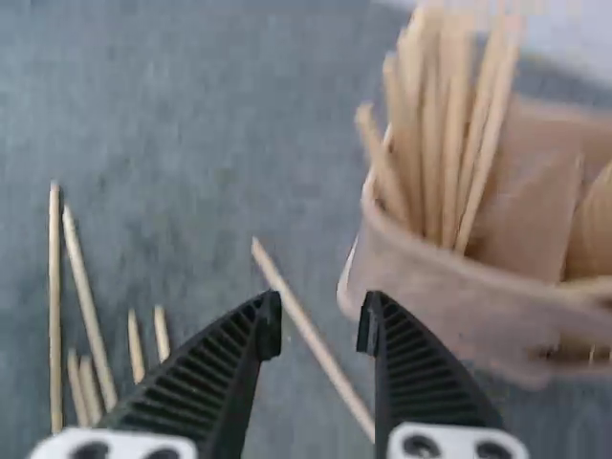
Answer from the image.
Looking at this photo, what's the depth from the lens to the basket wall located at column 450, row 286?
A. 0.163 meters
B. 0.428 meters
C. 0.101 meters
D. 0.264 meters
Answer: A. 0.163 meters
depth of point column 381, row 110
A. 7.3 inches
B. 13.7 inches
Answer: B. 13.7 inches
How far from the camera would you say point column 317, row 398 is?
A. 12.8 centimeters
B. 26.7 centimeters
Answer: B. 26.7 centimeters
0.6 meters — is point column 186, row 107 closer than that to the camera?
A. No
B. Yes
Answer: B. Yes
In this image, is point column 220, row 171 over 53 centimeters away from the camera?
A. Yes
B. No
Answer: B. No
